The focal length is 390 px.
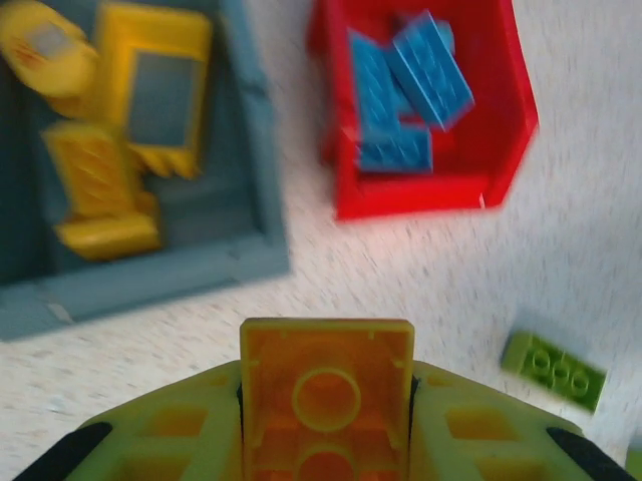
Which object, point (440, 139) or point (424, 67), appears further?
point (440, 139)

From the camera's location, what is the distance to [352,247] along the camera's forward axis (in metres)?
0.280

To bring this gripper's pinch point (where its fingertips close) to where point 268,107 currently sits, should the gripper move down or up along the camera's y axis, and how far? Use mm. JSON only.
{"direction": "up", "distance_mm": 90}

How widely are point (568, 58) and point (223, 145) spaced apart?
0.307 m

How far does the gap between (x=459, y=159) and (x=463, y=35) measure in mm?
88

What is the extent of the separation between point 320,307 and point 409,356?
200 mm

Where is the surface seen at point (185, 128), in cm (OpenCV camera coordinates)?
(-9.4, -7.7, 26.9)

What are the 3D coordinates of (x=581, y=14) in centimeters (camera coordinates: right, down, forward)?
(23.5, -20.3, 34.8)

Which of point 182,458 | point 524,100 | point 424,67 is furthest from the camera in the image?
point 424,67

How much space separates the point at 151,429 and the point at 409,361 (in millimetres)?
45

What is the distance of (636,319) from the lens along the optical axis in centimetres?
30.8

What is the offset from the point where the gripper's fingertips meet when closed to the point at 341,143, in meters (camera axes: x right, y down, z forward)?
(0.010, -0.087, 0.122)

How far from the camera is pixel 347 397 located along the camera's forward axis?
0.232 feet

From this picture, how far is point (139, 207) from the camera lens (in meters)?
0.230

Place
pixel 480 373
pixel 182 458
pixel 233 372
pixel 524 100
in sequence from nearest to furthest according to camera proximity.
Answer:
pixel 182 458
pixel 233 372
pixel 524 100
pixel 480 373

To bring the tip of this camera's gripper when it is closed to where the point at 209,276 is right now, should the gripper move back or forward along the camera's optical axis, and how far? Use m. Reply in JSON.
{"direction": "forward", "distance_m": 0.119}

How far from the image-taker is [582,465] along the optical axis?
0.171 ft

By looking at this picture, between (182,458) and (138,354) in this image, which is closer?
(182,458)

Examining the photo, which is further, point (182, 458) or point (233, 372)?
point (233, 372)

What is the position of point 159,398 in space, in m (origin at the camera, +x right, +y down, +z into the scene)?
(-0.029, 0.029, 0.070)

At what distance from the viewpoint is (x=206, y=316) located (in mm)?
257

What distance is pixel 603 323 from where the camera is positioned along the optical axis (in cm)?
30.3

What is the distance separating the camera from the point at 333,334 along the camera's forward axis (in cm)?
7.1

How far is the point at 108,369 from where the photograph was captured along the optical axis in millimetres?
242

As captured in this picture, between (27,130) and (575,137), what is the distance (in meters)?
0.411

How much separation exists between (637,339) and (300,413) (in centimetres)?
35.0

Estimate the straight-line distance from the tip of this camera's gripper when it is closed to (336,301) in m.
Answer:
0.180
